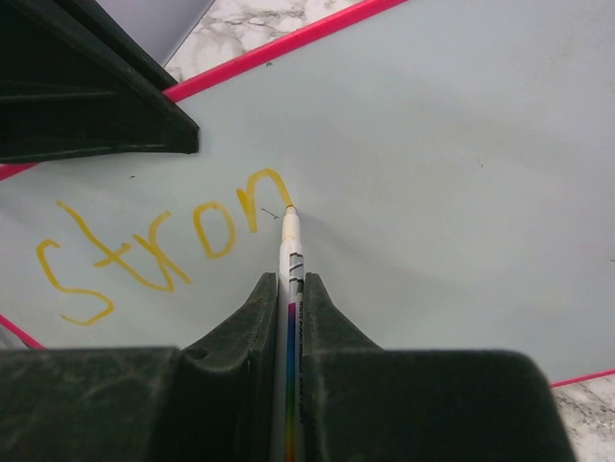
Tell me how far into the scene point (504, 69) sits, measured from the camera. Reply in plain English.
Looking through the camera, point (504, 69) is about 149 millimetres away.
Distance from camera: which is greater, point (360, 124) or point (274, 260)? Reply in plain English.
As for point (360, 124) and point (274, 260), the farther away is point (274, 260).
If I'm looking through this camera, how far away is point (209, 260)? Reply in plain English.
The z-distance from the camera to point (209, 260) is 195 millimetres.
I need the actual distance from point (209, 260) to point (141, 316), not the on-screen one. Reply in plain English.
The distance from point (209, 260) to point (141, 316) is 60 millimetres.
